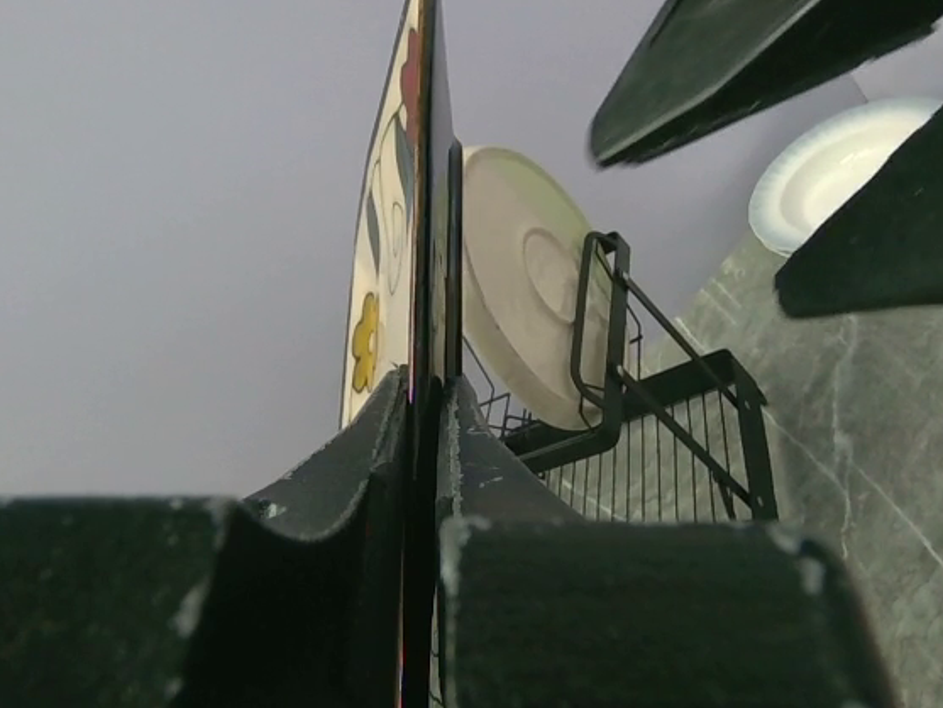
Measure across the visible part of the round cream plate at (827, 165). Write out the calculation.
Actual size ≈ 19.7 cm
Opposite edges: (755, 233), (896, 99)
Size in the image = √((896 - 755)² + (233 - 99)²) = 195 px
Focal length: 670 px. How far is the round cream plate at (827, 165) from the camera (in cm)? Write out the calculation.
Depth = focal length × actual size / size in the image = 670 × 19.7 / 195 = 67.7 cm
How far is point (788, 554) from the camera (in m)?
0.03
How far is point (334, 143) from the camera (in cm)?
63.7
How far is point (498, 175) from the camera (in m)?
0.45
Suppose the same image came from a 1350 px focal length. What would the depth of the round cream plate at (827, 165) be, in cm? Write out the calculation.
Depth = focal length × actual size / size in the image = 1350 × 19.7 / 195 = 136.4 cm
